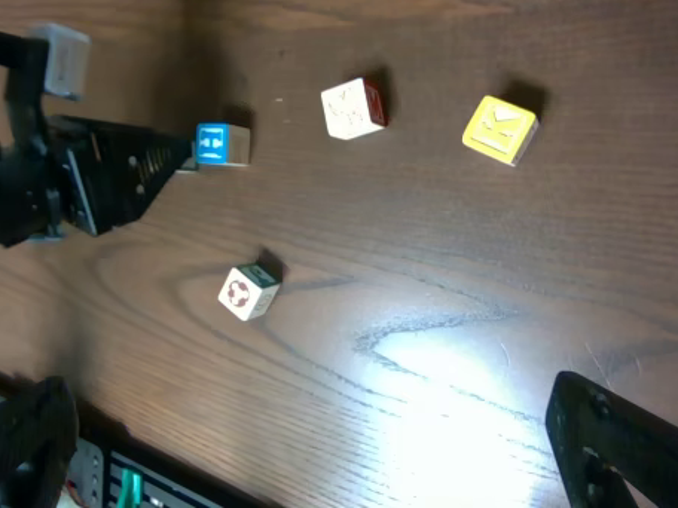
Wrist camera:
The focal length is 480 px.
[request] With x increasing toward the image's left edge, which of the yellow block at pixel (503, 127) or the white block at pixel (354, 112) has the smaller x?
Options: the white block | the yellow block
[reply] the yellow block
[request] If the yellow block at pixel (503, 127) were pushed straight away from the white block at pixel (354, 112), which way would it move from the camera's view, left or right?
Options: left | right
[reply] right
